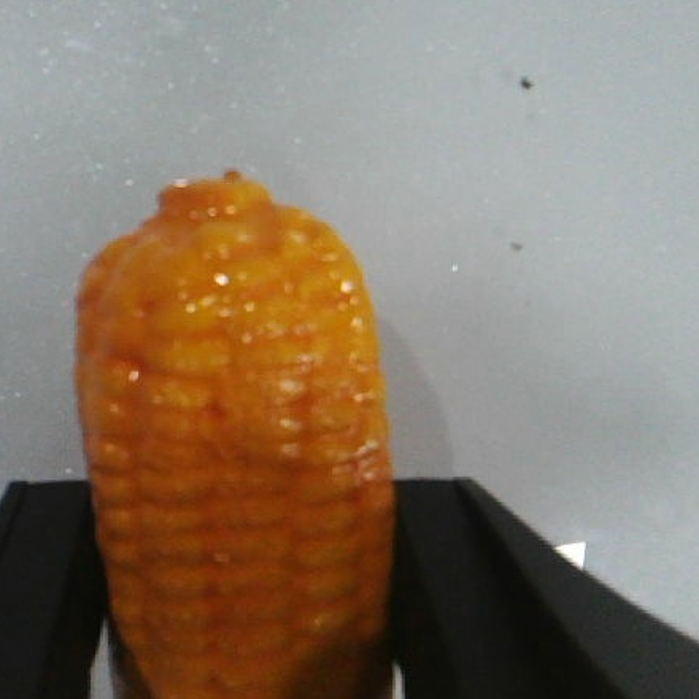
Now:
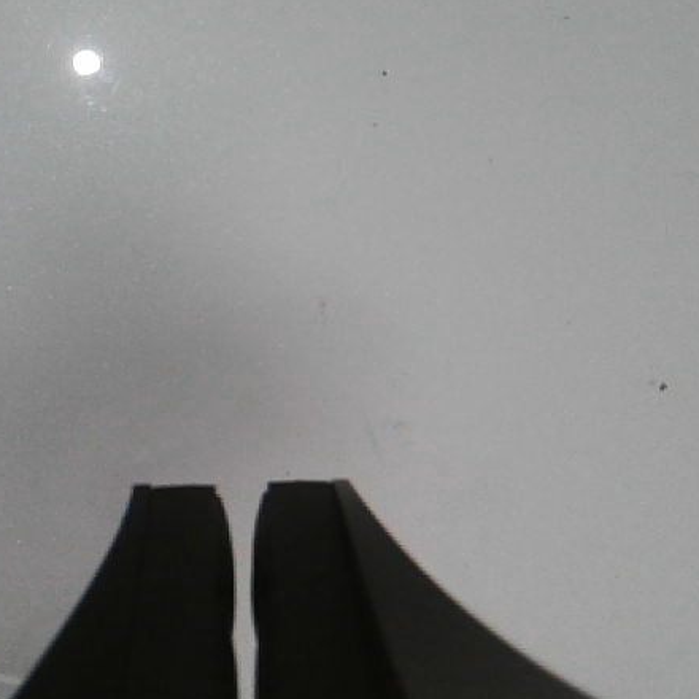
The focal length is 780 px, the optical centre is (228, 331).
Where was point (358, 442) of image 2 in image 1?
out of view
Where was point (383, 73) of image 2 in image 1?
[513, 70]
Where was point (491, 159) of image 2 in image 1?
out of view
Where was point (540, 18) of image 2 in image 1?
out of view
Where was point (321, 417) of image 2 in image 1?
out of view
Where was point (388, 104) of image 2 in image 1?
[539, 167]
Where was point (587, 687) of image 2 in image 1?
out of view
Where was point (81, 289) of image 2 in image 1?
out of view
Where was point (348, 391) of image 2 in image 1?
out of view
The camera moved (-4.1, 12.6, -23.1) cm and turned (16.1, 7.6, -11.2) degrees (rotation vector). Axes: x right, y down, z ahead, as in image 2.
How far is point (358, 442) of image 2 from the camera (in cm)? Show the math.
Match in image 1: out of view, so can't triangulate
Depth ≈ 33.5 cm
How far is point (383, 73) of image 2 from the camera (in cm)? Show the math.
Match in image 1: (513, 70)
Lens distortion: small
Without the rotation = (513, 70) rotated by (-16.1, -7.6, 11.2) degrees = (412, 348)
Shift in y = 348 - 73 = 275 px
Pixels from centre = 348 - 331 = 17 px
Depth = (focal length * move down - pixels from centre * move ahead) / shift = (780 * 12.6 - 17 * (-23.1)) / 275 = (9828 - (-392.7)) / 275 = 10220.7 / 275 = 37.2 cm
